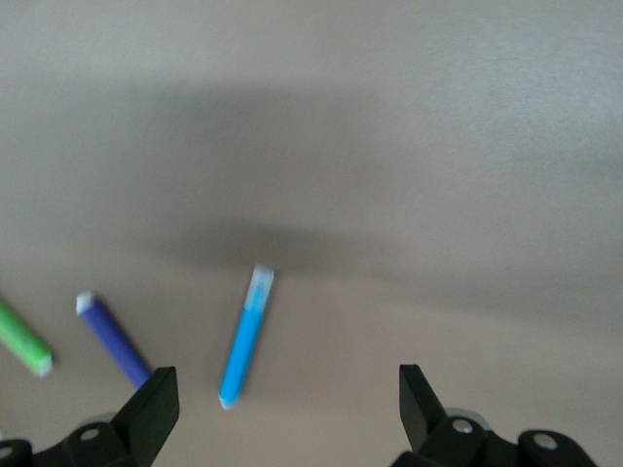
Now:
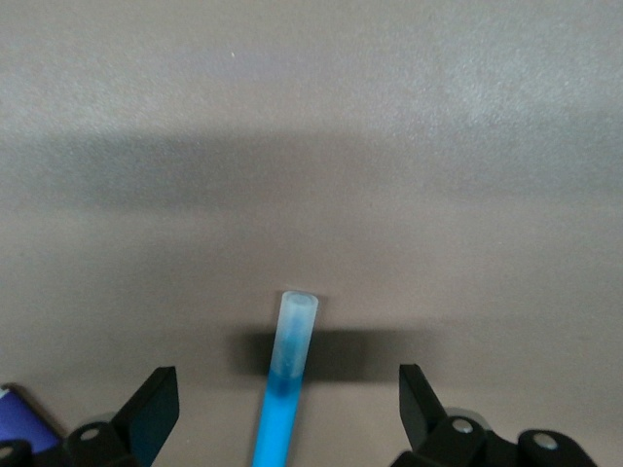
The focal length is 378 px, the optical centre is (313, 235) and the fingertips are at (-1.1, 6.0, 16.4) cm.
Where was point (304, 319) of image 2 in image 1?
[264, 283]
